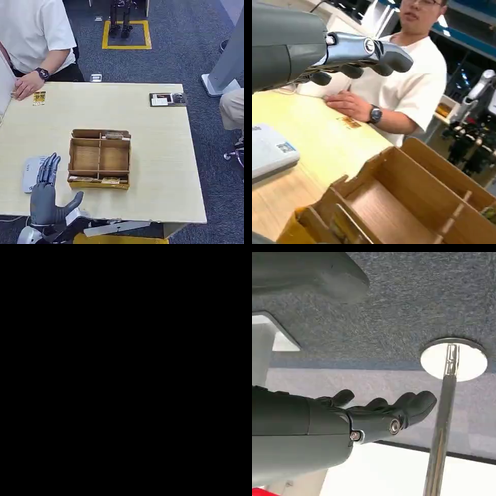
Does the box at (403, 198) sit beyond the 60 cm mark from the camera? Reply YES or NO.
=> NO.
Give the depth of the point at (271, 150) relative to the camera. (in centimeters) A rough figure will do.
=> 28 cm.
Is the point at (483, 125) or is the point at (377, 88) the farther one from the camera?
=> The point at (483, 125).
Give the depth of the point at (260, 176) relative to the camera. (in centimeters) A rough figure will do.
=> 24 cm.
Please compute the straight-line distance between the point at (400, 182) and the box at (403, 198). (in centimeters) A rough figure will do.
=> 2 cm.
How far is the point at (481, 133) from the point at (378, 124) (centimeters)? A rough figure will do.
=> 141 cm.
The point at (378, 124) — depth (centimeters)? A rough figure will do.
=> 75 cm.
Tell me the distance between the camera and the point at (400, 182). (in centimeters) A rough figure will do.
=> 27 cm.
